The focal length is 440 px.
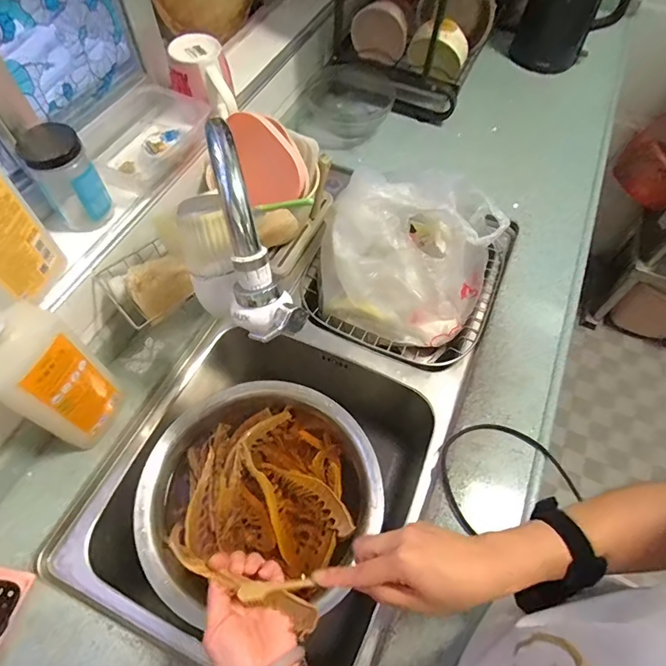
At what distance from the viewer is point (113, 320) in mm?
598

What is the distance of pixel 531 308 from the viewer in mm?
680

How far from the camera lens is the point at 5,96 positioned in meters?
0.470

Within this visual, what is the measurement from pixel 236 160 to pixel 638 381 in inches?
64.78

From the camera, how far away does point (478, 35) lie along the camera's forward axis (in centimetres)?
96.7

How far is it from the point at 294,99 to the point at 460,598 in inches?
34.00

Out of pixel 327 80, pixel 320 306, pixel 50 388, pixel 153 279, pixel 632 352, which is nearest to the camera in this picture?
pixel 50 388

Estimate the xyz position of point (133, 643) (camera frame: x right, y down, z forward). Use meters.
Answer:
(-0.204, 0.317, 0.454)

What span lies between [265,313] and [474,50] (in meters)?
0.954

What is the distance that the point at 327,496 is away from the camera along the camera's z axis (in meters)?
0.587

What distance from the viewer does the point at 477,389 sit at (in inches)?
24.07

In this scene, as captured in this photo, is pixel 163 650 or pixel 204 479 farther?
pixel 204 479

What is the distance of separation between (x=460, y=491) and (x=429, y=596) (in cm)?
21.3

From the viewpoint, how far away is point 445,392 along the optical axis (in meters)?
0.624

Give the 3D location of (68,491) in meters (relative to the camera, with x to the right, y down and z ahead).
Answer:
(-0.320, 0.192, 0.540)

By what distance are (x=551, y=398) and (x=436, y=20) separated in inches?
27.46

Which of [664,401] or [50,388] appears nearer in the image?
[50,388]

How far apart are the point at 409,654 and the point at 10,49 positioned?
767 mm

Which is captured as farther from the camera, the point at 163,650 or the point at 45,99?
the point at 45,99

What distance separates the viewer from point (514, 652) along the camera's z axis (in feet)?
1.126

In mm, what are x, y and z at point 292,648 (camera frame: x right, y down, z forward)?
(-33, 254, 357)

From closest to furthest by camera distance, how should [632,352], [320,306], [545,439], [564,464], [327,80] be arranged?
1. [545,439]
2. [320,306]
3. [327,80]
4. [564,464]
5. [632,352]

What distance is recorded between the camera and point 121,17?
0.591 meters
